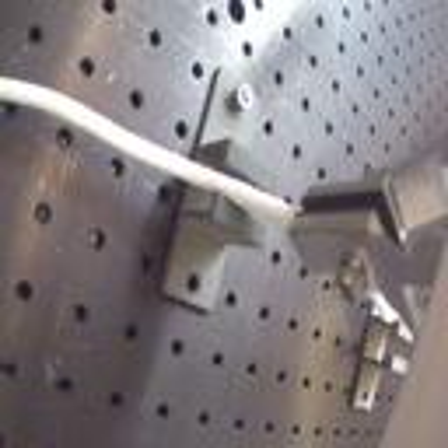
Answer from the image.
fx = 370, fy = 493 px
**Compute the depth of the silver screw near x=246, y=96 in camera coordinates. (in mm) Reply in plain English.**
Depth: 182 millimetres.

